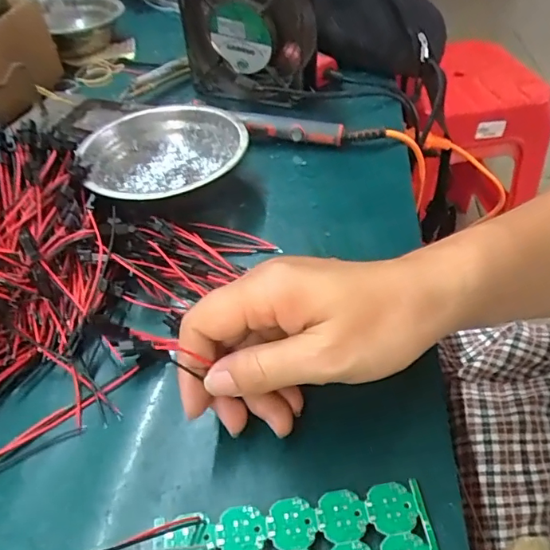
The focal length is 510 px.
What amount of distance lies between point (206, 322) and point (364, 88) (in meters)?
0.343

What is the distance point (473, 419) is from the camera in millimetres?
325

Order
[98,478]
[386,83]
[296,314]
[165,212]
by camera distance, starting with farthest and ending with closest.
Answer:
1. [386,83]
2. [165,212]
3. [98,478]
4. [296,314]

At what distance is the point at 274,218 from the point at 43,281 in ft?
0.540

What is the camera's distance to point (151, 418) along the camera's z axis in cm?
27.0

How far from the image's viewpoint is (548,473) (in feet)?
1.004

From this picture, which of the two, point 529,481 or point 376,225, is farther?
point 376,225

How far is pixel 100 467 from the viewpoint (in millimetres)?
253

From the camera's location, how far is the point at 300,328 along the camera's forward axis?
8.89 inches

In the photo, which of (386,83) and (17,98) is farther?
(386,83)

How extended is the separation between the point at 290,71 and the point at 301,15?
2.69 inches

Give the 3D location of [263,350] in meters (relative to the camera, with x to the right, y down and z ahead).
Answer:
(-0.005, 0.033, 0.226)

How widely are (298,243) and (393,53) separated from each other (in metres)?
0.258

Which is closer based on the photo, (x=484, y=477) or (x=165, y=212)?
(x=484, y=477)

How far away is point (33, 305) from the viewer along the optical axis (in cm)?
29.7

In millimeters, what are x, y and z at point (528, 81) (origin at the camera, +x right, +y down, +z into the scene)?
(476, -364, 964)

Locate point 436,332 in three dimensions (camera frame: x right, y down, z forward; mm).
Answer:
(72, 26, 229)

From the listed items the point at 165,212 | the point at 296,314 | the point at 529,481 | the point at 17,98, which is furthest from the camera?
the point at 17,98

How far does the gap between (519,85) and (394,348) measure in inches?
36.64

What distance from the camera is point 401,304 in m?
0.223

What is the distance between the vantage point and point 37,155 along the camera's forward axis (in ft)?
1.131

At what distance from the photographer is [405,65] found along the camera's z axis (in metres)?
0.499

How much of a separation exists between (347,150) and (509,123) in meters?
0.644
